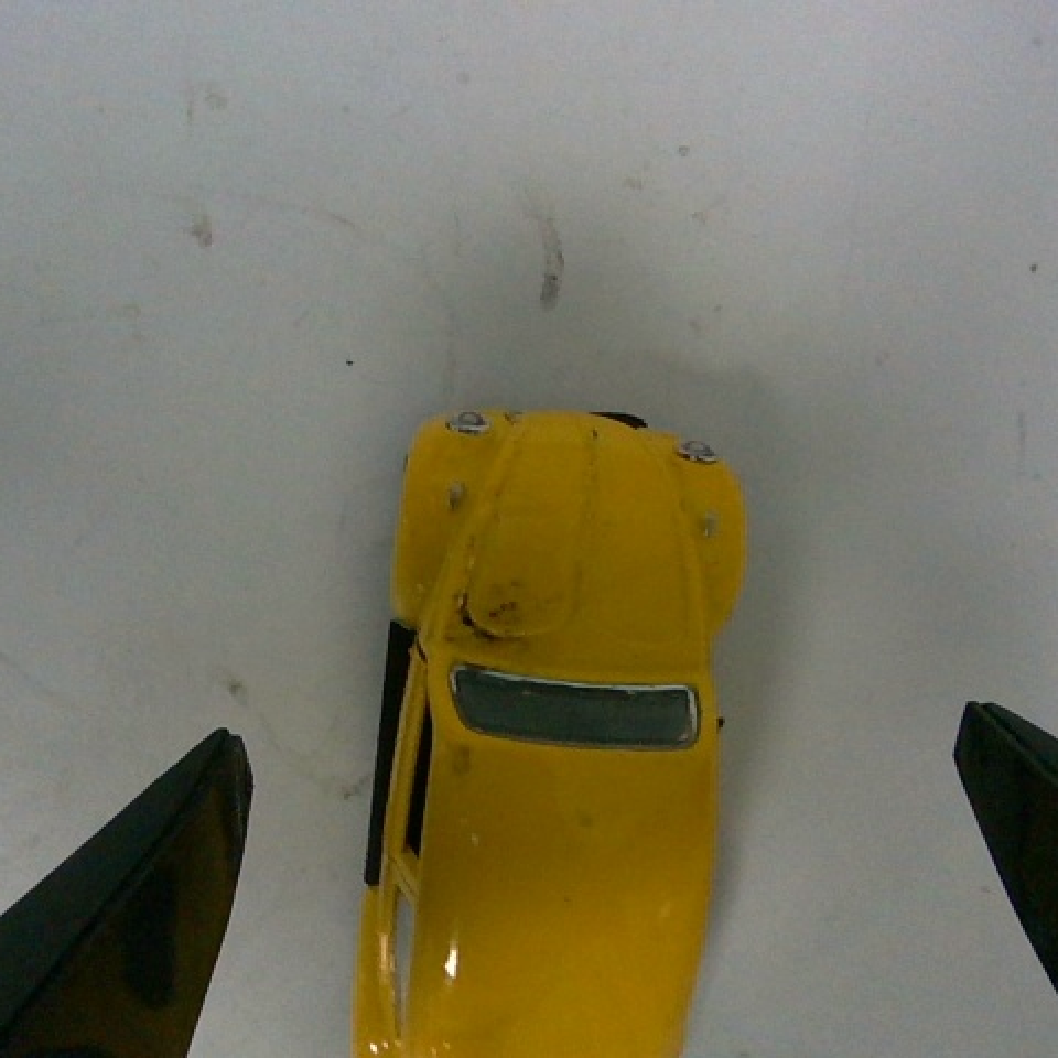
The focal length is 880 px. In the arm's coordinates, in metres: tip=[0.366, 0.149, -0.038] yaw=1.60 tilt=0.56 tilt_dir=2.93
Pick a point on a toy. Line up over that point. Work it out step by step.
Toy: at (549, 862)
Spot straight below the gripper: (563, 736)
Error right in the picture ≈ -0.003 m
Error up in the picture ≈ -0.012 m
Picture right, in the arm's axes = (cos(yaw), sin(yaw)) = (cos(1.60), sin(1.60)) = (-0.029, 1.000)
Picture up, in the arm's axes = (-sin(yaw), cos(yaw)) = (-1.000, -0.029)
Move = error right · picture right + error up · picture up = -0.003 · (-0.029, 1.000) + (-0.012) · (-1.000, -0.029) = (0.012, -0.003) m
New position = tip + move = (0.366, 0.149) + (0.012, -0.003) = (0.378, 0.146) m
Length of the move = √(0.012² + (-0.003)²) = 0.012 m
Lined up before moving (within 0.02 m)? 0.012 < 0.02, so yes
